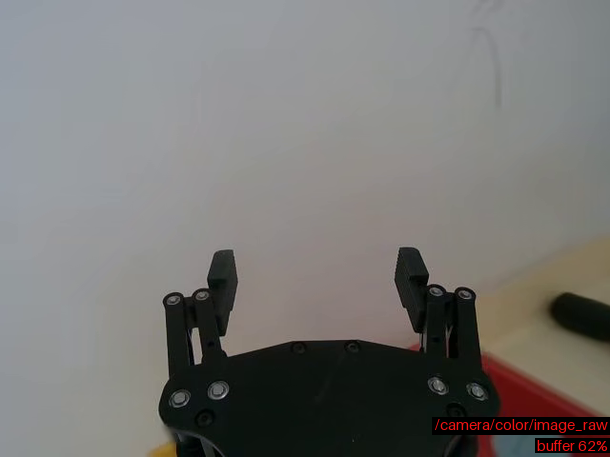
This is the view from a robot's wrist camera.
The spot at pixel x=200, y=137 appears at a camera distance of 371 millimetres.
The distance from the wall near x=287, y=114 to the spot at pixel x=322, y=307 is 232 millimetres.
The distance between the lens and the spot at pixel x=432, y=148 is 475 millimetres.
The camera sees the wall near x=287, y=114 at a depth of 400 millimetres.
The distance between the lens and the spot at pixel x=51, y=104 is 318 millimetres.
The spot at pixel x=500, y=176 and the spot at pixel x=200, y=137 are 410 millimetres apart.
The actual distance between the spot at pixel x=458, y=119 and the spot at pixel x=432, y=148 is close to 52 millimetres.
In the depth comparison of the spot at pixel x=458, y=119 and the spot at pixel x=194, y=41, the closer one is the spot at pixel x=194, y=41.
